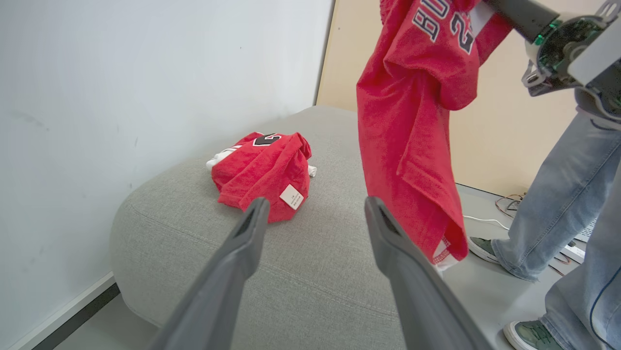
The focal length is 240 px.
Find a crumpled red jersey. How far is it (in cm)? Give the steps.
Location: (264, 167)
Edges: (211, 177), (309, 178)
Span in the image = √((309 − 211)² + (178 − 177)²) = 98 px
Physical span ≈ 15.4 cm
Depth = focal length × physical span ÷ span in the image = 240 × 15.4 ÷ 98 = 37.7 cm
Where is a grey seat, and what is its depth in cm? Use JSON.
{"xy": [301, 277], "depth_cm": 30.9}
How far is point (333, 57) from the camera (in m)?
1.30
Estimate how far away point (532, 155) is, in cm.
126.4
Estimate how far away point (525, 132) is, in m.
1.23
